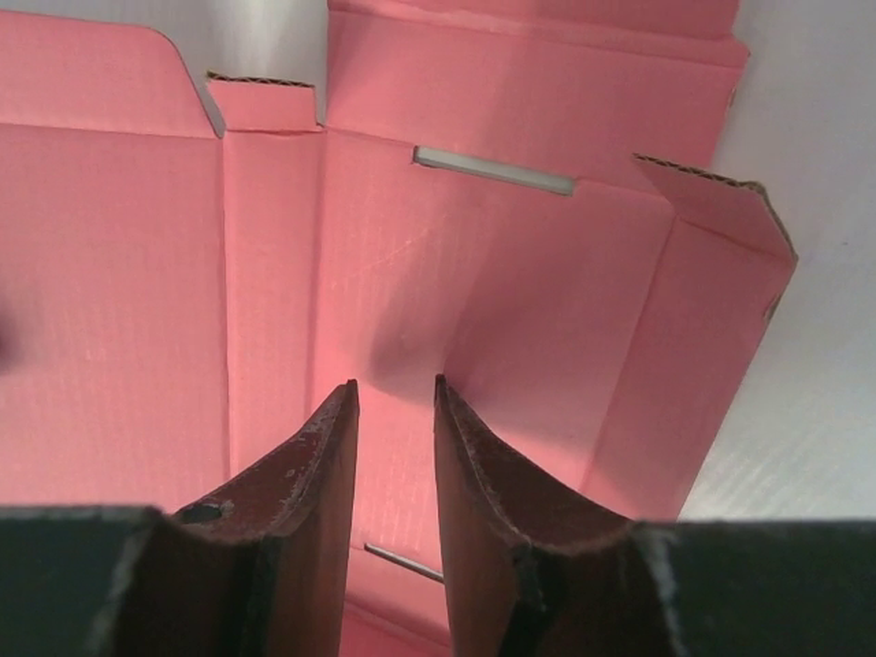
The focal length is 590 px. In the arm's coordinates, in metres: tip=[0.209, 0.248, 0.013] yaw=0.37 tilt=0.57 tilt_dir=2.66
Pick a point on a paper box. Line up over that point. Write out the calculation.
Paper box: at (160, 274)
Going straight down, the gripper lands at: (402, 387)
Error right in the picture ≈ -0.060 m
Error up in the picture ≈ 0.028 m
Picture right, in the arm's axes = (cos(yaw), sin(yaw)) = (cos(0.37), sin(0.37)) = (0.932, 0.362)
Picture up, in the arm's axes = (-sin(yaw), cos(yaw)) = (-0.362, 0.932)
Move = error right * picture right + error up * picture up = -0.060 * (0.932, 0.362) + 0.028 * (-0.362, 0.932) = (-0.066, 0.004) m
Goal = tip + move = (0.209, 0.248) + (-0.066, 0.004) = (0.143, 0.252) m
Distance to move = sqrt((-0.066)^2 + 0.004^2) = 0.066 m
Lined up already (within 0.02 m)? 0.066 >= 0.02, so no
